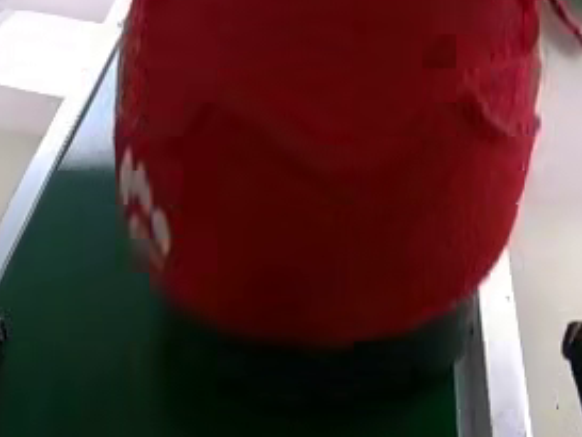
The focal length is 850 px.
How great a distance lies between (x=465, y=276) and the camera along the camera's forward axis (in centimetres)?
12.5

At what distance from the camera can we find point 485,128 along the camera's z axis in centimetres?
12.0

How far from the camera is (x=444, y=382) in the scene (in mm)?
136

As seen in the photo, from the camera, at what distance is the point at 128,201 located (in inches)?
5.27

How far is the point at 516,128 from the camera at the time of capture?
0.409ft

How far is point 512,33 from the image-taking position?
0.393 feet
